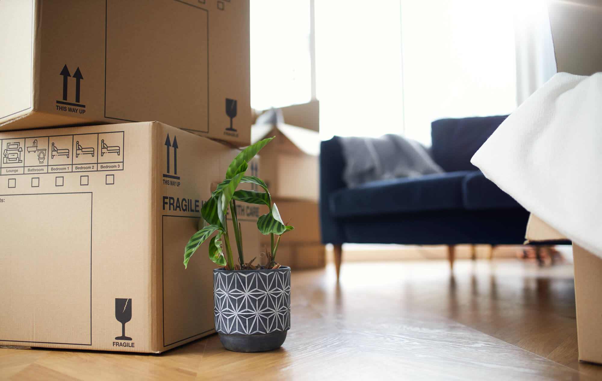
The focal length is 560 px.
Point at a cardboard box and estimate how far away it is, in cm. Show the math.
Pixel: (289, 160)
Edges: (274, 124), (305, 199)
Size in pixels = √((305 - 274)² + (199 - 124)²) = 81 px
True size ≈ 50.6 cm
Distance = focal length · true size / size in pixels = 560 · 50.6 / 81 = 349.8 cm
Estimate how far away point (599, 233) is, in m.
1.325
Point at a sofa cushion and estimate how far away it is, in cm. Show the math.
Pixel: (400, 195)
Edges: (329, 203), (460, 188)
Size in pixels = √((460 - 329)² + (203 - 188)²) = 132 px
True size ≈ 60.2 cm
Distance = focal length · true size / size in pixels = 560 · 60.2 / 132 = 255.4 cm
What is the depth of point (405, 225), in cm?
256.3
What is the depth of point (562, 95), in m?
1.444
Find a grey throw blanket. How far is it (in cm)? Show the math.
Pixel: (384, 159)
Edges: (344, 158), (432, 159)
Size in pixels = √((432 - 344)² + (159 - 158)²) = 88 px
True size ≈ 46.9 cm
Distance = focal length · true size / size in pixels = 560 · 46.9 / 88 = 298.5 cm
